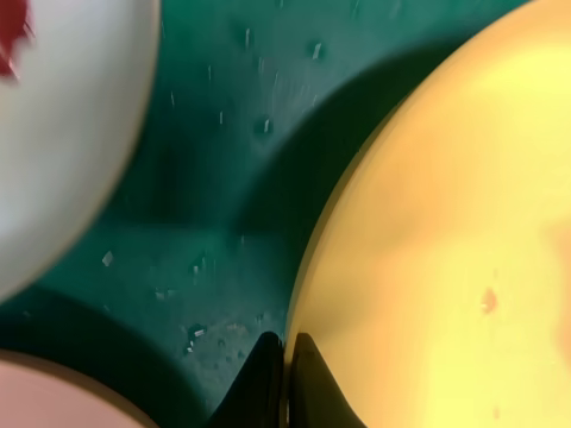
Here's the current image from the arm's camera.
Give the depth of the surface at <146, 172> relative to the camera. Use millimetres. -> ~117 mm
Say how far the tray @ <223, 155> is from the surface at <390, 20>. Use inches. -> ~2.6 in
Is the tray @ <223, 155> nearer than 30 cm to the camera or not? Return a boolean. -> true
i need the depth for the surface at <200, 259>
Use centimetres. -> ~12.5 cm
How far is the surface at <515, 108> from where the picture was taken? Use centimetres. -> ~11.0 cm
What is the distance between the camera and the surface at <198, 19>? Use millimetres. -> ~110 mm
